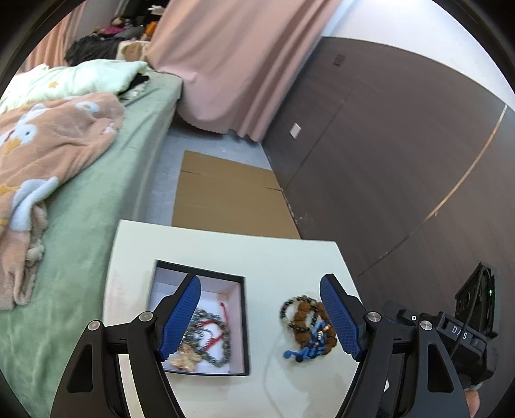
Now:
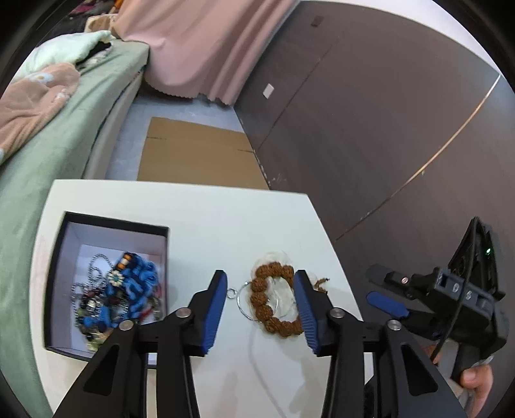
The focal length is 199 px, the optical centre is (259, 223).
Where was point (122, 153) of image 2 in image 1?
[157, 185]
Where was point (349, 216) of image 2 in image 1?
[369, 255]
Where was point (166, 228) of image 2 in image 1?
[242, 278]
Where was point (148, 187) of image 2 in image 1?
[209, 236]
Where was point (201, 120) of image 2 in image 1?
[232, 156]
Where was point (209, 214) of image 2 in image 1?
[260, 261]
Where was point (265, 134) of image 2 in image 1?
[292, 173]
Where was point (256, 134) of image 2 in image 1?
[284, 172]
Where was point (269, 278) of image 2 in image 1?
[306, 312]
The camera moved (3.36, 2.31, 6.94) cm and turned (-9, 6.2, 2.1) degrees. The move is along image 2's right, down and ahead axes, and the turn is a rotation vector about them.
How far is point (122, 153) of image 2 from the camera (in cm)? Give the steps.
Same point in image 1: (157, 185)
Lens distortion: too large to triangulate
Estimated depth ~ 73.6 cm
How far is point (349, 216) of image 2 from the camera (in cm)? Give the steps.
Same point in image 1: (369, 255)
Lens distortion: too large to triangulate
Estimated depth ~ 66.9 cm
